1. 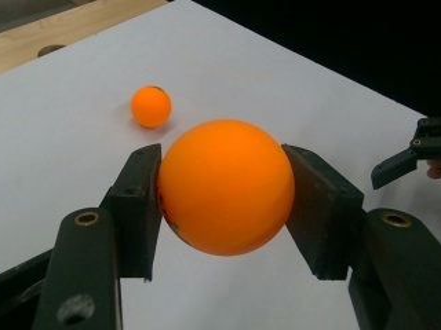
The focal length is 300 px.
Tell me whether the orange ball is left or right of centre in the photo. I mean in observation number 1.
left
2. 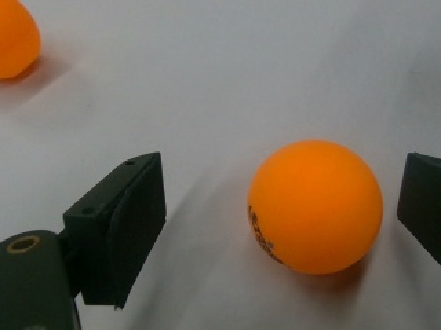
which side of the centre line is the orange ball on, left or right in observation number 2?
right
